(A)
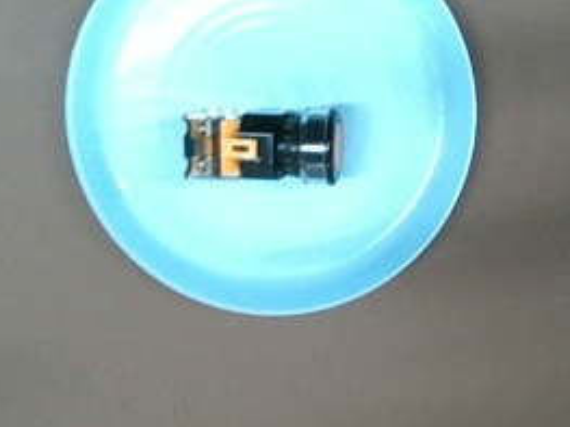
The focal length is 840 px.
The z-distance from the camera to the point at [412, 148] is 0.39 m.
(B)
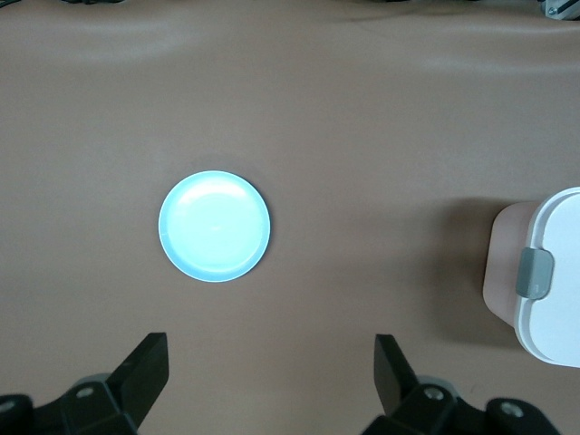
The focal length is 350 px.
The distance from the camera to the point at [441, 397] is 0.10 m.
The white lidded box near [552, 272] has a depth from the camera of 0.45 m.
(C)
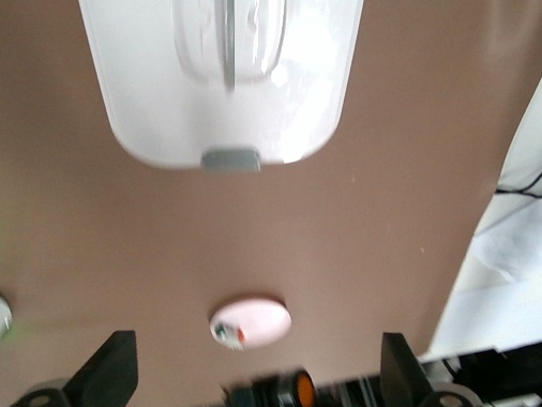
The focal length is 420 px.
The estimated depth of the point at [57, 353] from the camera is 0.94 m.
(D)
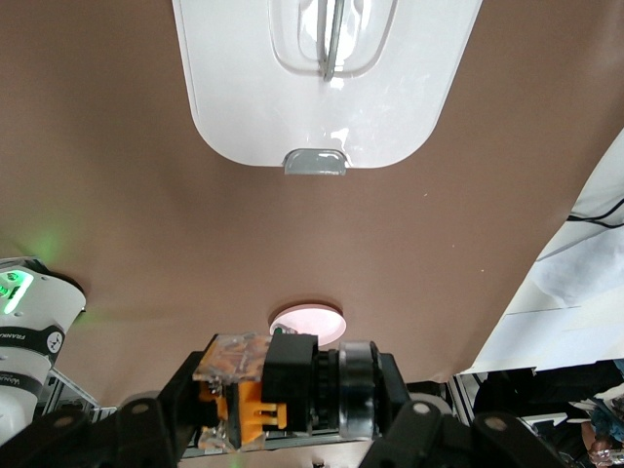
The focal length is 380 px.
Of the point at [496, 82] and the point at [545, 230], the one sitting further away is the point at [545, 230].
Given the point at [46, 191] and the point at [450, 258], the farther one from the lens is the point at [450, 258].
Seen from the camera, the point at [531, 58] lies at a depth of 0.48 m.
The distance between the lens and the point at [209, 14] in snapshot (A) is 0.39 m.
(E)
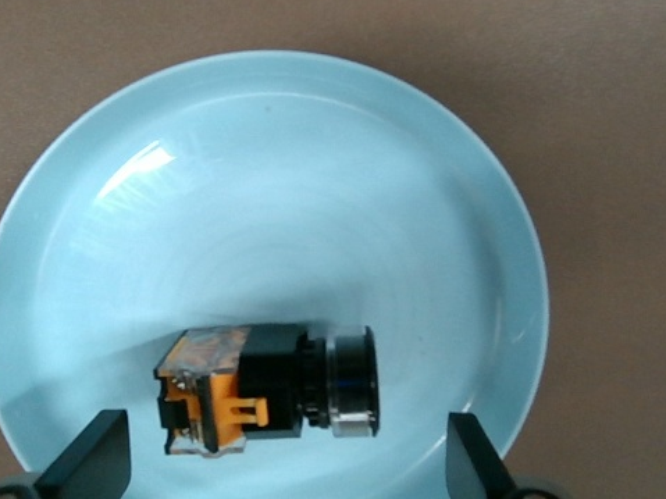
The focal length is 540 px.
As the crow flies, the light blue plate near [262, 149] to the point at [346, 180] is 0.03 m.
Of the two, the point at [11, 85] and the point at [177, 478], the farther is the point at [177, 478].
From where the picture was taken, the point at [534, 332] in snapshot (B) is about 0.46 m away.
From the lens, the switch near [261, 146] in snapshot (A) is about 0.36 m away.
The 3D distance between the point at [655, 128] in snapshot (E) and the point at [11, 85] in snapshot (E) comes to 0.22 m.
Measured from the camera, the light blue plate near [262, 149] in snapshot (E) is 0.18 m away.
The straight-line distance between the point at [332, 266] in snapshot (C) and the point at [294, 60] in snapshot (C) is 0.56 m.
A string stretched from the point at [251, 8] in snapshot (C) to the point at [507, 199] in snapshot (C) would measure 0.70 m.
